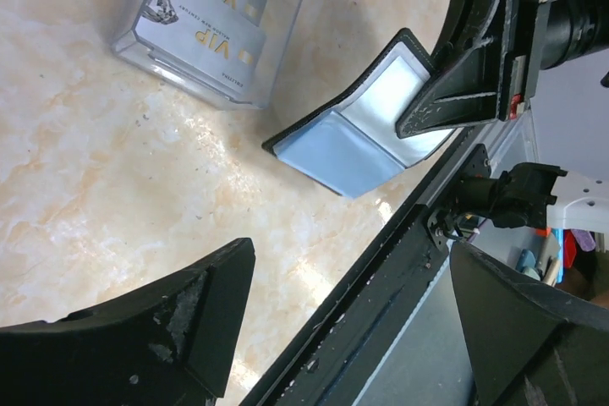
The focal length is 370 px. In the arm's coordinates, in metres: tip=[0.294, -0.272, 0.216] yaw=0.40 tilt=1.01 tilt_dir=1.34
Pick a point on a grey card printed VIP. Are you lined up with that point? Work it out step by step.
Grey card printed VIP: at (200, 38)
Going straight down, the gripper lands at: (178, 204)
Gap right in the picture ≈ 0.008 m
Gap up in the picture ≈ 0.122 m
Picture right, in the arm's axes = (cos(yaw), sin(yaw)) = (cos(0.40), sin(0.40)) = (0.921, 0.389)
Picture up, in the arm's axes = (-sin(yaw), cos(yaw)) = (-0.389, 0.921)
Move = gap right · picture right + gap up · picture up = 0.008 · (0.921, 0.389) + 0.122 · (-0.389, 0.921) = (-0.040, 0.115) m
New position = tip + move = (0.294, -0.272) + (-0.040, 0.115) = (0.254, -0.157) m
Length of the move = √((-0.040)² + 0.115²) = 0.122 m
Lined up (within 0.02 m)? 0.122 ≥ 0.02, so no
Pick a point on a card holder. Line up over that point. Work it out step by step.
Card holder: at (358, 130)
Going straight down, the gripper lands at: (178, 204)
Gap right in the picture ≈ 0.102 m
Gap up in the picture ≈ 0.058 m
Picture right, in the arm's axes = (cos(yaw), sin(yaw)) = (cos(0.40), sin(0.40)) = (0.921, 0.389)
Picture up, in the arm's axes = (-sin(yaw), cos(yaw)) = (-0.389, 0.921)
Move = gap right · picture right + gap up · picture up = 0.102 · (0.921, 0.389) + 0.058 · (-0.389, 0.921) = (0.071, 0.093) m
New position = tip + move = (0.294, -0.272) + (0.071, 0.093) = (0.365, -0.179) m
Length of the move = √(0.071² + 0.093²) = 0.117 m
Lined up to begin with (within 0.02 m)? 0.117 ≥ 0.02, so no
